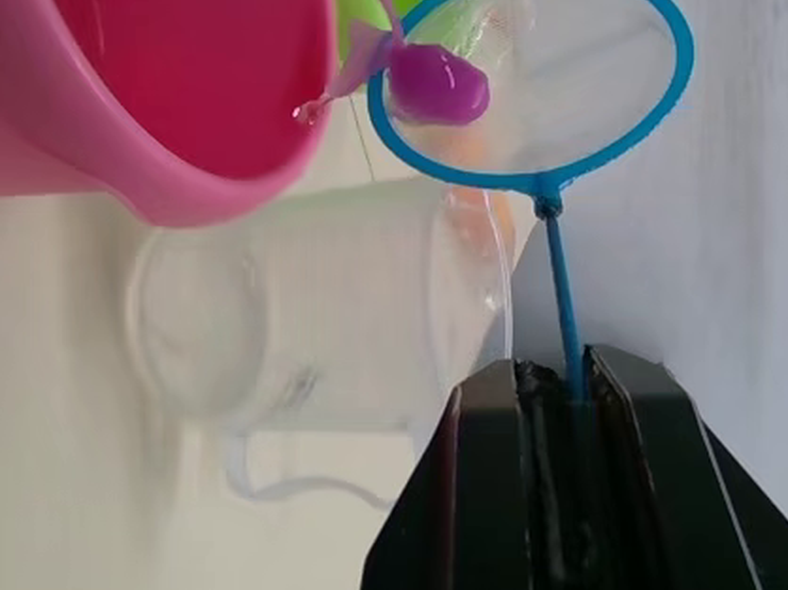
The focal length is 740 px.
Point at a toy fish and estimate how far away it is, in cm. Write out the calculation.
Location: (436, 89)
Endpoints: (351, 44), (485, 110)
Size in pixels = √((485 − 351)² + (110 − 44)²) = 149 px
True size ≈ 3.6 cm
Distance from the camera = focal length × true size / size in pixels = 740 × 3.6 / 149 = 17.9 cm
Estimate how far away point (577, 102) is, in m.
0.177
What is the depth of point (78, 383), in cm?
20.6
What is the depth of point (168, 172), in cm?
12.6
